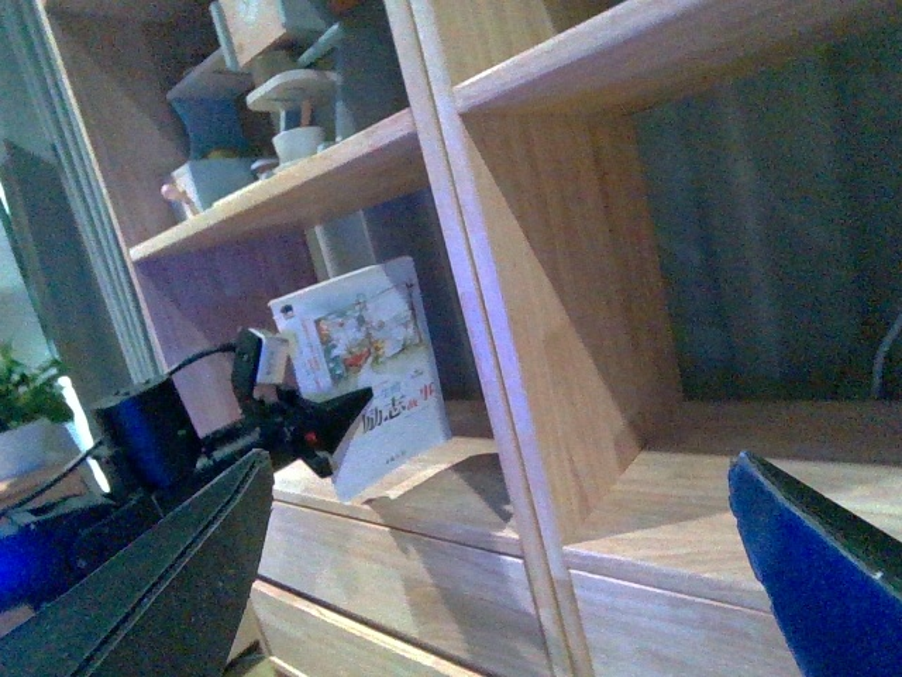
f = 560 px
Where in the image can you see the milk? not in view
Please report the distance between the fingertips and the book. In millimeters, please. approximately 407 millimeters
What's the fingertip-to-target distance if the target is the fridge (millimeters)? fridge not visible
